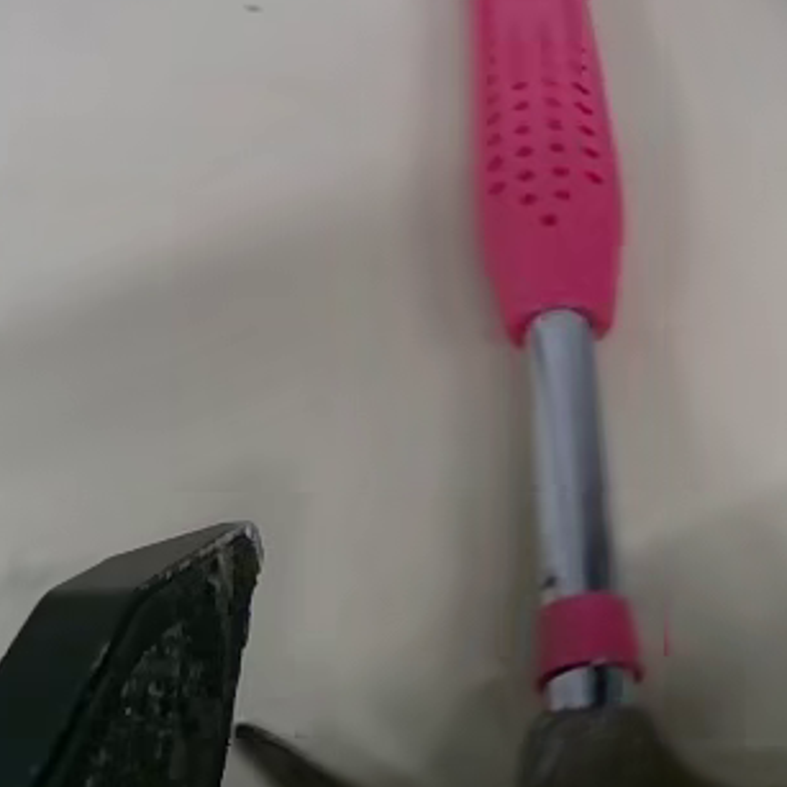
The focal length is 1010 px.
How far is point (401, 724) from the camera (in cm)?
11.0
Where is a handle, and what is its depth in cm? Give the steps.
Position in the image: (547, 170)
Opposite edges: (476, 111), (603, 98)
Size in pixels = √((603 - 476)² + (111 - 98)²) = 128 px
Real size ≈ 1.9 cm
Depth = focal length × real size / size in pixels = 1010 × 1.9 / 128 = 15.0 cm
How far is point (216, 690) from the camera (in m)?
0.09
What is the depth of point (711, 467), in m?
0.13
